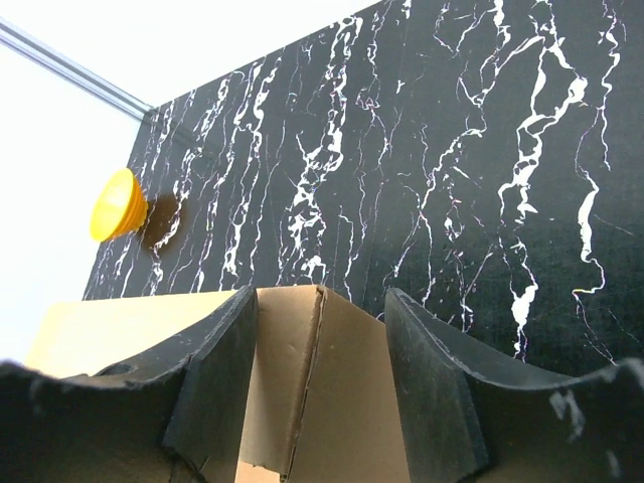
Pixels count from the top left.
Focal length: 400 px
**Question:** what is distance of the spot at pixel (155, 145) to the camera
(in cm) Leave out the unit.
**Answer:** 70.9

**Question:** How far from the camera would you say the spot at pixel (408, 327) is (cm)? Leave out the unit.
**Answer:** 11.1

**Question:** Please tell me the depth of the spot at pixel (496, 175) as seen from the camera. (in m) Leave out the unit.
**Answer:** 0.300

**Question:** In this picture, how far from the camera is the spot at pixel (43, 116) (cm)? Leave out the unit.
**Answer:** 69.3

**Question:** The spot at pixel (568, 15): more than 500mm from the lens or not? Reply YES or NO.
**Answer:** NO

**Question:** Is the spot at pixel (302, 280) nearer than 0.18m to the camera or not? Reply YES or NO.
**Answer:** NO

